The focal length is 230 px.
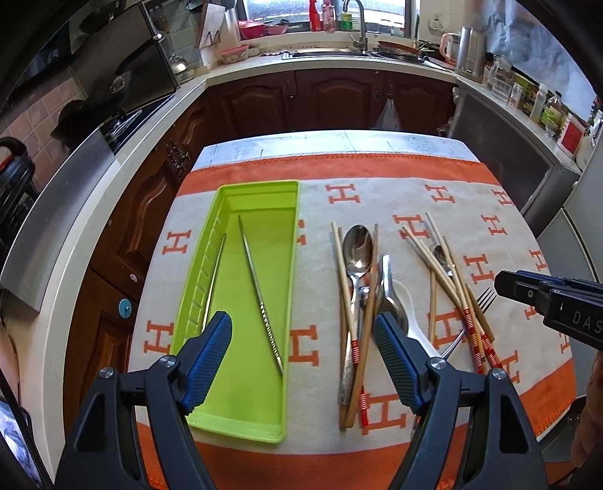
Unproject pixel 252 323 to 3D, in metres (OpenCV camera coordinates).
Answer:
(-0.053, 0.074, 0.244)

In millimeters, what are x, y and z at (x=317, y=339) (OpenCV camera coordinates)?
(18, 87, 232)

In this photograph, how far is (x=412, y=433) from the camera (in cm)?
16.3

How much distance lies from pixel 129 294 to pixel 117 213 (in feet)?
0.521

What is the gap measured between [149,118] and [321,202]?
0.561 m

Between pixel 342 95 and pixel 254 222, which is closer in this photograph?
pixel 254 222

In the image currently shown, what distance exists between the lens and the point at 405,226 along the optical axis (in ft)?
0.944

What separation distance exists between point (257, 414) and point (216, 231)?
22.8cm

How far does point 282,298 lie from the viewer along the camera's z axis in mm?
259

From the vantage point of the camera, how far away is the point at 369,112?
83.3cm

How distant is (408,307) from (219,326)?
8.10 inches

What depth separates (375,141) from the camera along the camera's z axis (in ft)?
1.437

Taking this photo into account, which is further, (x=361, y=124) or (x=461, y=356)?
(x=361, y=124)

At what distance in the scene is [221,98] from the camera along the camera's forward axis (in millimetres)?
743

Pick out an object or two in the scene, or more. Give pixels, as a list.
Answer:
- green tray (290, 264)

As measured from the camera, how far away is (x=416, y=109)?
0.791m

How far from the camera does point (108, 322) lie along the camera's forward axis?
292mm

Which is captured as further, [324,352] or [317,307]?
[317,307]
